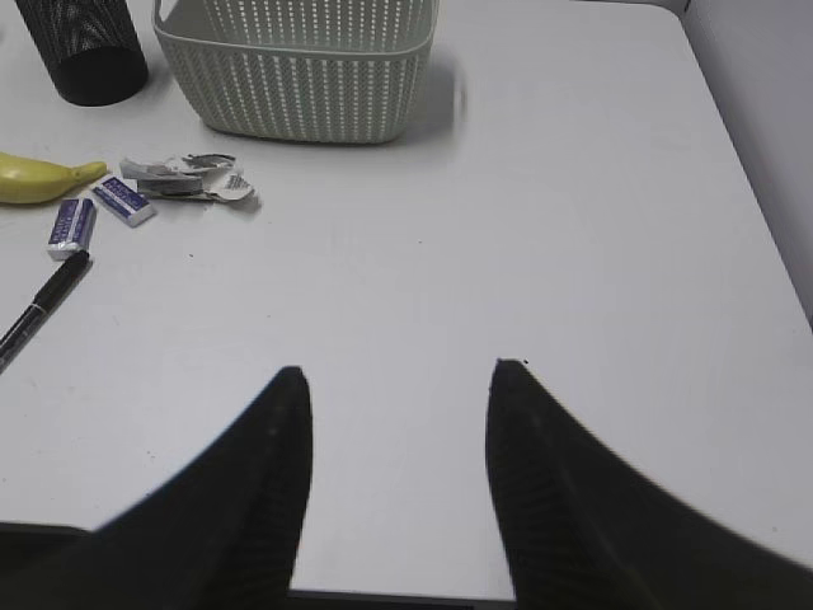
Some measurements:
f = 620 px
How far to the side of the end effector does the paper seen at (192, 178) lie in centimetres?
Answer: left by 14.4 centimetres
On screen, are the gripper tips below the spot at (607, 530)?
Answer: no
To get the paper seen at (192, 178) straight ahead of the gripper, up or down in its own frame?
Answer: down
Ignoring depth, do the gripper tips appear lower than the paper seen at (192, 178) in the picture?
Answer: yes
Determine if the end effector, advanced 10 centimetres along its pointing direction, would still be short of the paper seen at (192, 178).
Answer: yes
